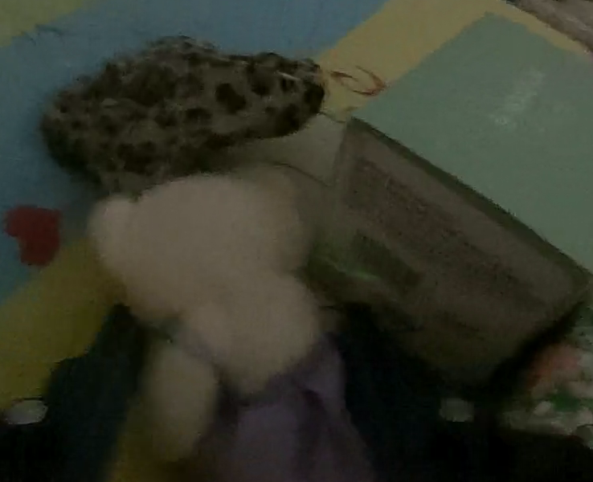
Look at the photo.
> How far apart are the point at (x=394, y=126) and the point at (x=388, y=164) in real space, point to point?
8 mm
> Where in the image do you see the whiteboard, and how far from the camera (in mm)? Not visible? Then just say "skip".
skip
> Give the pixel coordinates of a fluffy white plush toy. Not visible? Then just say "skip".
(x=210, y=272)
